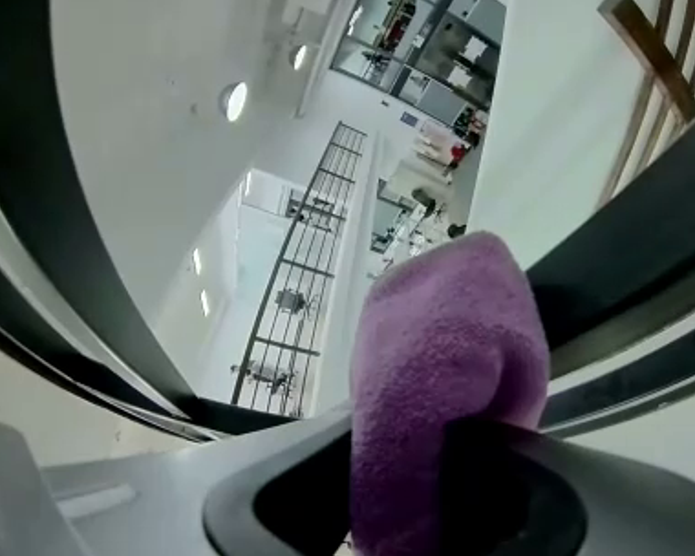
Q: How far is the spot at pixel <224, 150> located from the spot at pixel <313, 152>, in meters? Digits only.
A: 2.155
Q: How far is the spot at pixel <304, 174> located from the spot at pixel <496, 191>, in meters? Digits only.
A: 4.541
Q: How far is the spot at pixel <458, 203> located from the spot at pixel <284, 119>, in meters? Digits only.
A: 4.885
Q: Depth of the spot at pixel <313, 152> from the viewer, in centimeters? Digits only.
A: 596.1
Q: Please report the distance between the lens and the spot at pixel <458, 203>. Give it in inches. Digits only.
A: 262.0
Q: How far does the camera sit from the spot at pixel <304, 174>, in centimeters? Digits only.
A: 547.5
